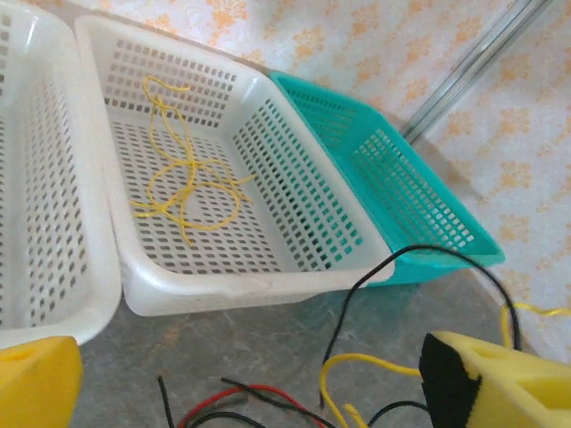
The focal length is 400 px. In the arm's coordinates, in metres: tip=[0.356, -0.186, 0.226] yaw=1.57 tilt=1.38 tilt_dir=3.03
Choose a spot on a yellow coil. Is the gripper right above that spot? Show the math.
Yellow coil: pixel (180, 182)
Going straight down, the gripper lands: below the image
Offset right in the image ≈ 0.018 m
Offset up in the image ≈ 0.328 m
Image right, in the arm's axes = (cos(yaw), sin(yaw)) = (cos(1.57), sin(1.57)) = (0.001, 1.000)
Image up, in the arm's axes = (-sin(yaw), cos(yaw)) = (-1.000, 0.001)
Move = offset right × image right + offset up × image up = 0.018 × (0.001, 1.000) + 0.328 × (-1.000, 0.001) = (-0.328, 0.018) m
Goal = tip + move = (0.356, -0.186) + (-0.328, 0.018) = (0.028, -0.168) m
Distance to move = √((-0.328)² + 0.018²) = 0.328 m
Lined up (within 0.02 m)? 0.328 ≥ 0.02, so no
